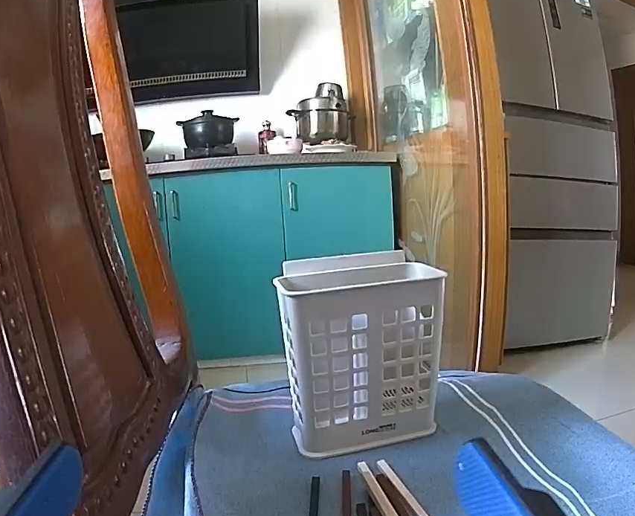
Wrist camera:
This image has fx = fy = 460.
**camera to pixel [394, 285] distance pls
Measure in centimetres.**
37.1

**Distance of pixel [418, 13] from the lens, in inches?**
53.5

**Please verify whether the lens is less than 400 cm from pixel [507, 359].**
yes

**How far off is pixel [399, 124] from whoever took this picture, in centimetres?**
167.7

